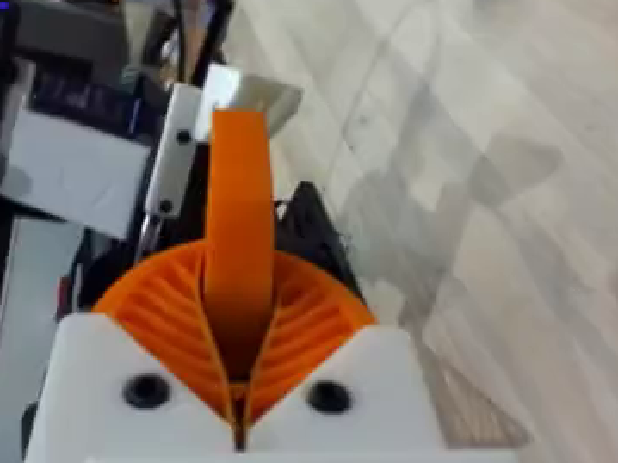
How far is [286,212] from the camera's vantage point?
0.617 meters

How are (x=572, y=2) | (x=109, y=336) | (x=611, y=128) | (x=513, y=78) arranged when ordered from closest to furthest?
(x=109, y=336) → (x=611, y=128) → (x=572, y=2) → (x=513, y=78)

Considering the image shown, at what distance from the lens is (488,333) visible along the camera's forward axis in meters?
0.376

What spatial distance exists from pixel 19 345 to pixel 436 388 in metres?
2.275

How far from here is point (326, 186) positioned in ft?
1.891

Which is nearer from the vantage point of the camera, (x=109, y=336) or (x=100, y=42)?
(x=109, y=336)

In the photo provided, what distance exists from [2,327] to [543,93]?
240.8cm

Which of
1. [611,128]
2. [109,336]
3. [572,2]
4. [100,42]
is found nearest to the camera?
[109,336]

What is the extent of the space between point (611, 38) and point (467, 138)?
4.10 inches

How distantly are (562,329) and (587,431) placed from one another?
0.048 meters

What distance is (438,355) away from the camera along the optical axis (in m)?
0.410

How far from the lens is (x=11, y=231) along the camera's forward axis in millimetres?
2605

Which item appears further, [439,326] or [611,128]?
[439,326]

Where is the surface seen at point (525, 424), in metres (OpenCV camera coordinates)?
(0.109, 0.099, 0.343)

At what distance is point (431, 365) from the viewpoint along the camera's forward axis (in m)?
0.414

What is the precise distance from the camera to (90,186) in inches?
13.90

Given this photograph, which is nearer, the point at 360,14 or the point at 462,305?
the point at 462,305

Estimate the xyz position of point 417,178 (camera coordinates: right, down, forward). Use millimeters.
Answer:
(75, -38, 456)

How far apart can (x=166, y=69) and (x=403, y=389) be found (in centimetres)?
165.9

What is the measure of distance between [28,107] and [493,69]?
0.283 metres

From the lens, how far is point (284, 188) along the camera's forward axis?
0.653 meters

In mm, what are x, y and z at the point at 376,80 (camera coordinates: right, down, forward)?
(54, -124, 526)

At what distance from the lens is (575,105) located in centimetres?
34.6
